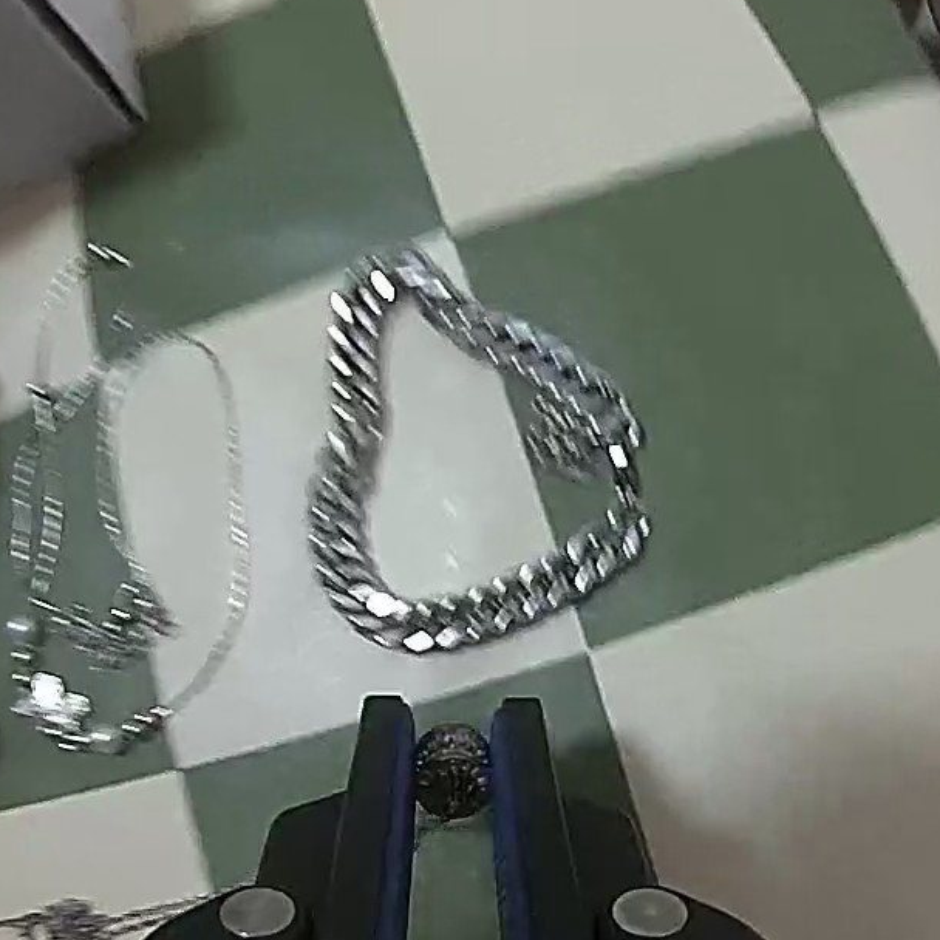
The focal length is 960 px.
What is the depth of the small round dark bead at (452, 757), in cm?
13.6
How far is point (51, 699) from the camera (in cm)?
17.1
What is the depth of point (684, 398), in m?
0.160
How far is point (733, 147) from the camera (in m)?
0.169
